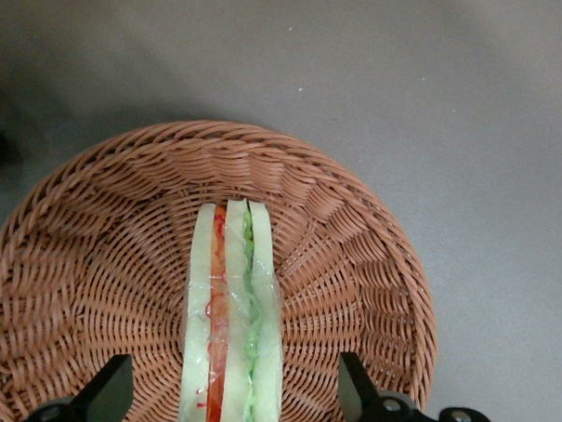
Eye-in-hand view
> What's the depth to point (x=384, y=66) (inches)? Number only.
10.3
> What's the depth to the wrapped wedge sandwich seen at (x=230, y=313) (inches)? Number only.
7.5
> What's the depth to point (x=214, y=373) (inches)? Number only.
6.7
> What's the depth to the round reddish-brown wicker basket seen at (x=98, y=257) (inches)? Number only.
10.2
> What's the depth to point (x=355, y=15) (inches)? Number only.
10.1
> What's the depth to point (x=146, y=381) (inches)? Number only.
10.6
